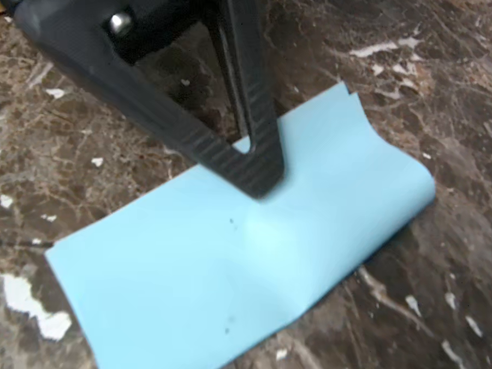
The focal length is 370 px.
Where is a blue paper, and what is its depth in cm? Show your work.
Location: (202, 268)
Opposite edges: (86, 337), (398, 150)
Size in pixels = √((398 − 86)² + (337 − 150)²) = 364 px
Physical size ≈ 12.6 cm
Distance from the camera = focal length × physical size / size in pixels = 370 × 12.6 / 364 = 12.8 cm
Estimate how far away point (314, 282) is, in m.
0.122
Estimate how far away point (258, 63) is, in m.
0.115
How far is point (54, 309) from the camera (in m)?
0.116
